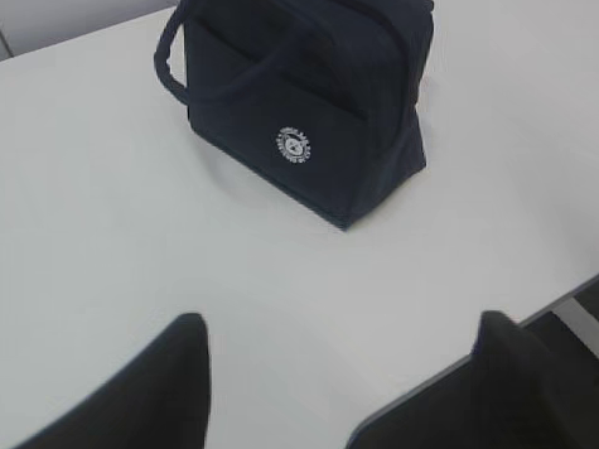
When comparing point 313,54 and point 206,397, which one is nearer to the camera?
point 206,397

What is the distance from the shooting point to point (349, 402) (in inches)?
17.97

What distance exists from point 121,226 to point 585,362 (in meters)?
1.015

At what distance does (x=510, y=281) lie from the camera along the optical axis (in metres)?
0.513

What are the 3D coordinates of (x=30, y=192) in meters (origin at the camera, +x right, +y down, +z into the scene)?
(-0.251, -0.031, 0.596)

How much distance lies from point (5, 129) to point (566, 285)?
0.561 m

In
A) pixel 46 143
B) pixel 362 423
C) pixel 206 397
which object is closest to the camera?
pixel 206 397

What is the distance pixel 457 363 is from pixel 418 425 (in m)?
0.701

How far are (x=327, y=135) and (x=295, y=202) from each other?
102 mm

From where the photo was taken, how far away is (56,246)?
555mm

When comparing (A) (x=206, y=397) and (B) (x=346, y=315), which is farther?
(B) (x=346, y=315)

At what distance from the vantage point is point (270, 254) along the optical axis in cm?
54.0

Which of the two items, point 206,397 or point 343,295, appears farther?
point 343,295

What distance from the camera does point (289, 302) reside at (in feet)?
1.674

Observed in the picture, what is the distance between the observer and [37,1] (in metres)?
0.722

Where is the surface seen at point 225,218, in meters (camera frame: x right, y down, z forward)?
(-0.067, -0.005, 0.567)

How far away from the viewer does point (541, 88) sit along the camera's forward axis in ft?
2.175

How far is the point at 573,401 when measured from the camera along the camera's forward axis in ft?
0.282

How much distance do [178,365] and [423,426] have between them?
1100 mm

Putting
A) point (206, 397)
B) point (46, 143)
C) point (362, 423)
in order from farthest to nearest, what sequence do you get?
point (46, 143), point (362, 423), point (206, 397)

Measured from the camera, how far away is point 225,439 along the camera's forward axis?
0.445m

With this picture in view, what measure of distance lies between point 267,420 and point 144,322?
0.130 m

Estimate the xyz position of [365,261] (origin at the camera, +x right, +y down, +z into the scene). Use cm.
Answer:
(5.6, 3.2, 53.1)
